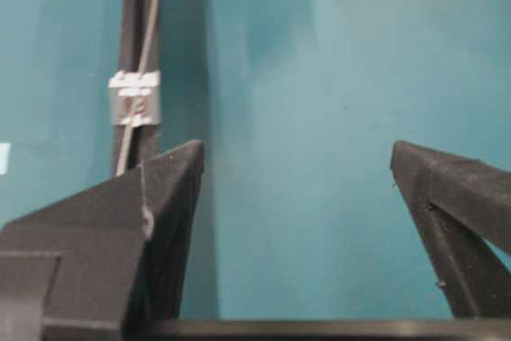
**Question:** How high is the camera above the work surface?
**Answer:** 25.0 cm

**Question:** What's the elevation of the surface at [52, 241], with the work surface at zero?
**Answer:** 18.5 cm

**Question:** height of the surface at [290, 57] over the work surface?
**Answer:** 0.0 cm

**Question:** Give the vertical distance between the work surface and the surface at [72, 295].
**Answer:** 19.0 cm

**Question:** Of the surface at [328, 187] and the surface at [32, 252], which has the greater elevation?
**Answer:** the surface at [32, 252]

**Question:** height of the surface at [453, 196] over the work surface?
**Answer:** 16.4 cm

